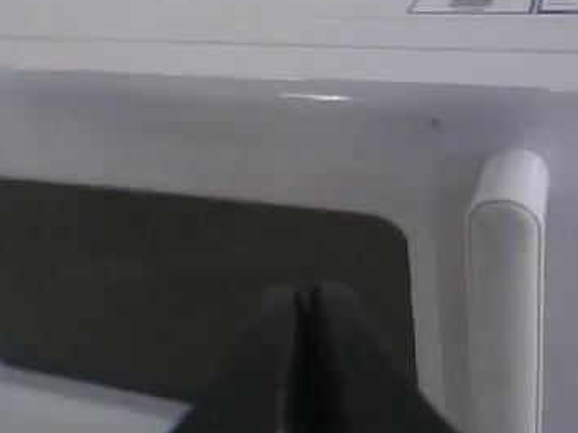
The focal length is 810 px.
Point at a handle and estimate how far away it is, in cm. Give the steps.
Location: (508, 205)
Endpoints: (469, 319), (541, 321)
Span in the image = sqrt((541 - 469)^2 + (321 - 319)^2) = 72 px
Real span ≈ 2.1 cm
Distance from the camera = focal length * real span / span in the image = 810 * 2.1 / 72 = 23.6 cm
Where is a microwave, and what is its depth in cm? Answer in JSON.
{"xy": [527, 112], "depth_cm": 24.1}
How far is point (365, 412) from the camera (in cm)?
8.2
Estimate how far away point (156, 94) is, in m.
0.288
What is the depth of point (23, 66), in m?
0.307
